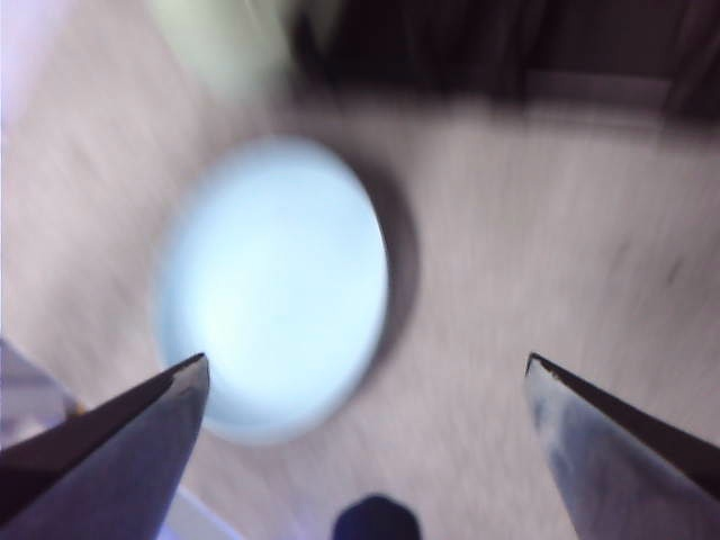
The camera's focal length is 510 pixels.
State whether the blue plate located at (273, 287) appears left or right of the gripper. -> left
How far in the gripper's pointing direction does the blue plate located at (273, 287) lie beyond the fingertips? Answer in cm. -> 23.0
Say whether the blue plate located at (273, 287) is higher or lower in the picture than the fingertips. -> higher
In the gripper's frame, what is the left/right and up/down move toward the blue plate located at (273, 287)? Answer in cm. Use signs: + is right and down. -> -7.0, 7.7
